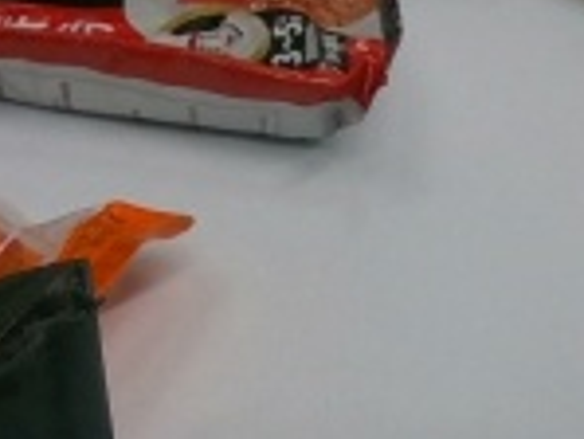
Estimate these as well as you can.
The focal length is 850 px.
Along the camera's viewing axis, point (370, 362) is 22.0 cm out.
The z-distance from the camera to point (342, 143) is 30.4 cm.
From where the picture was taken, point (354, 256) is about 25.4 cm away.
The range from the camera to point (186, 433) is 19.7 cm.
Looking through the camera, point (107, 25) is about 29.5 cm away.
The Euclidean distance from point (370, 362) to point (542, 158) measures 13.4 cm.
